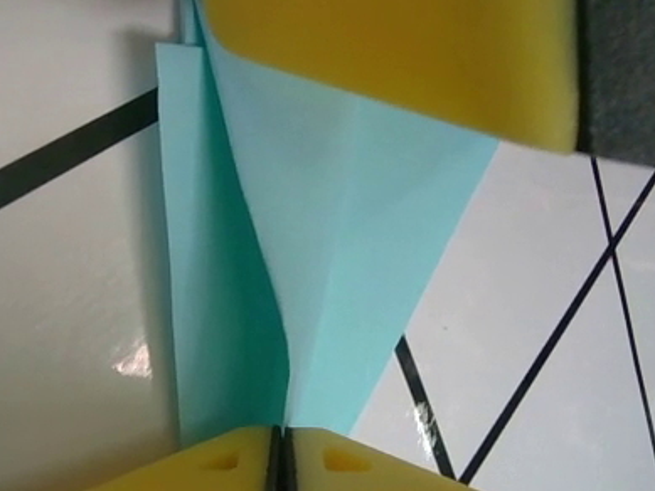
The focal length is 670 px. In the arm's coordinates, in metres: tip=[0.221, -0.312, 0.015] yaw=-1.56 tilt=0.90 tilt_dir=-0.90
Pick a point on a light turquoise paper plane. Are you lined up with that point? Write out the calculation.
Light turquoise paper plane: pixel (315, 195)
Where the gripper would land if lowered straight down: (246, 446)
Error right in the image ≈ 0.010 m
Error up in the image ≈ 0.038 m
Image right, in the arm's axes = (cos(yaw), sin(yaw)) = (cos(-1.56), sin(-1.56)) = (0.011, -1.000)
Image up, in the arm's axes = (-sin(yaw), cos(yaw)) = (1.000, 0.011)
Move = error right × image right + error up × image up = 0.010 × (0.011, -1.000) + 0.038 × (1.000, 0.011) = (0.038, -0.010) m
New position = tip + move = (0.221, -0.312) + (0.038, -0.010) = (0.259, -0.322) m
Distance to move = √(0.038² + (-0.010)²) = 0.039 m
Lined up (within 0.02 m)? 0.039 ≥ 0.02, so no
